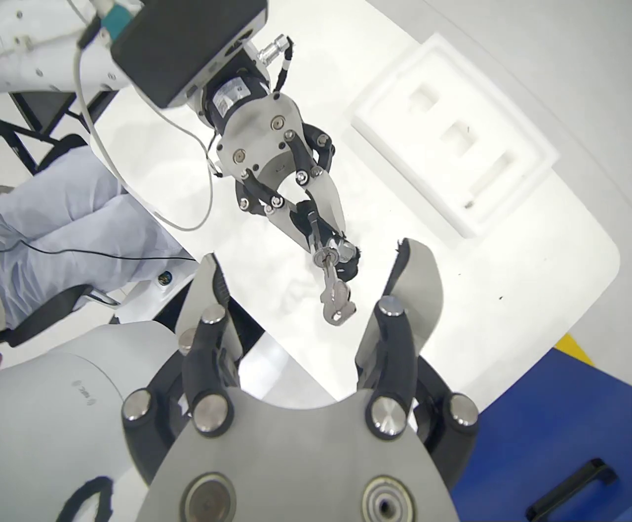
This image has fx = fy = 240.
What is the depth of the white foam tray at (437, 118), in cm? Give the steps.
Physical size ≈ 21.9 cm
Opposite edges: (410, 182), (500, 91)
Apparent size = √((500 - 410)² + (182 - 91)²) = 128 px
Depth = focal length · physical size / apparent size = 240 · 21.9 / 128 = 41.1 cm
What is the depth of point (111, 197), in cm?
60.5
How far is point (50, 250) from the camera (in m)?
0.548
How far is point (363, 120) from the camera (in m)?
0.393
